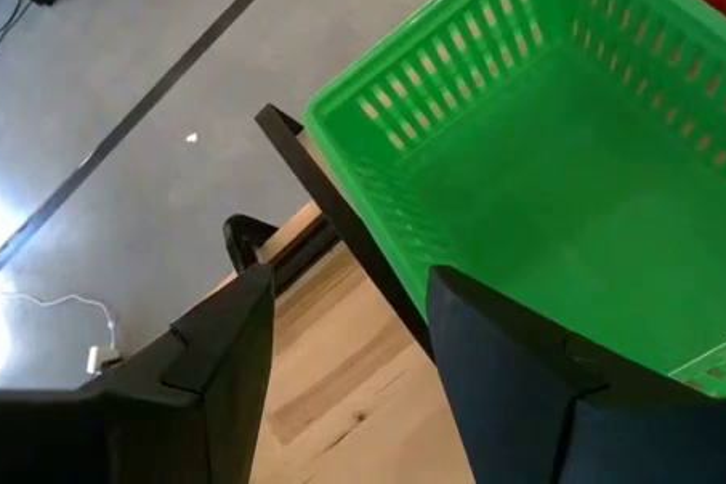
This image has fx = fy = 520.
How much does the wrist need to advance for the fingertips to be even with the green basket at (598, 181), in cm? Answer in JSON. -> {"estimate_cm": 8.9}
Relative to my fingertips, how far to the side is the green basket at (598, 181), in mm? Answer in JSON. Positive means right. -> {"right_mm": 97}
